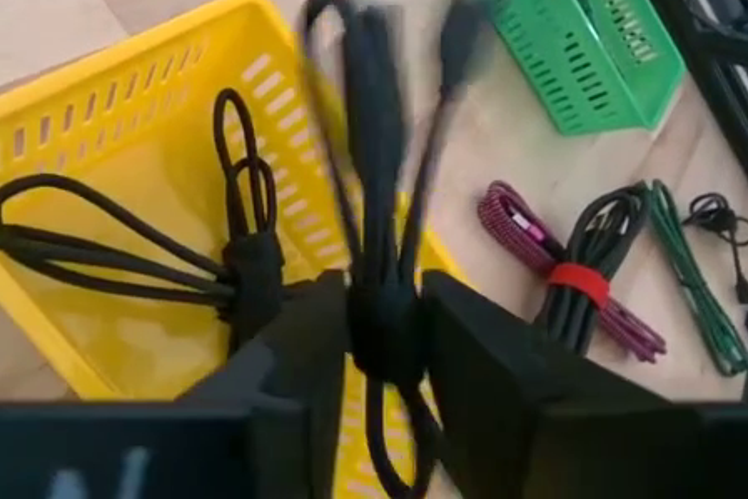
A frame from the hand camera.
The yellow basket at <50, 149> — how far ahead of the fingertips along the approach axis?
5 cm

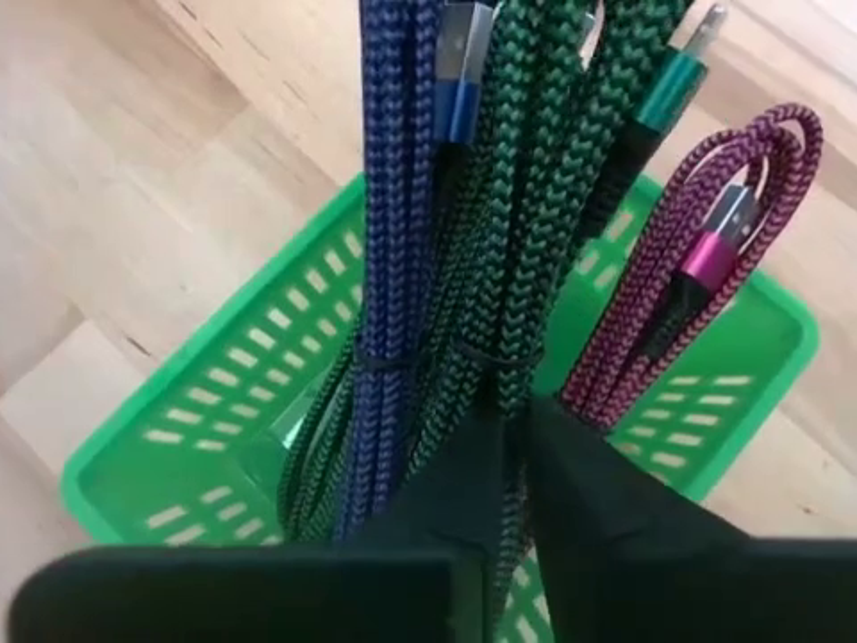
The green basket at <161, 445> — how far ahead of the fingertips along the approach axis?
3 cm

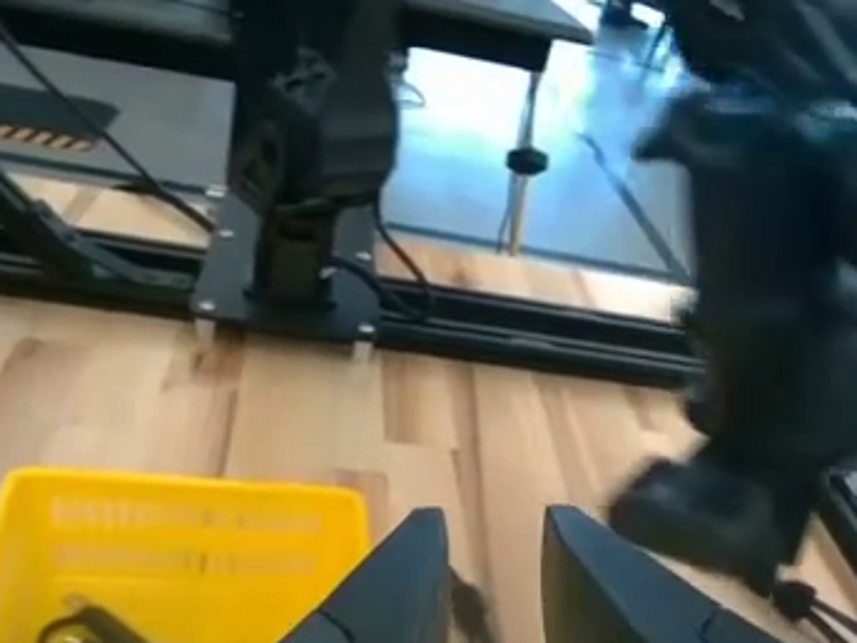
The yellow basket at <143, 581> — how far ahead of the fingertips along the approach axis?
22 cm

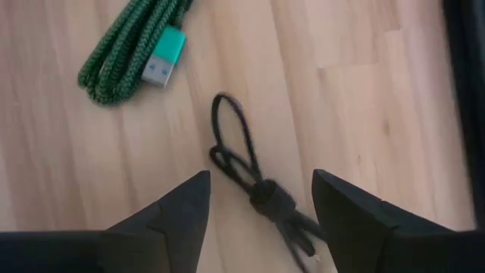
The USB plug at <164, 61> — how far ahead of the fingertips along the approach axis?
3 cm

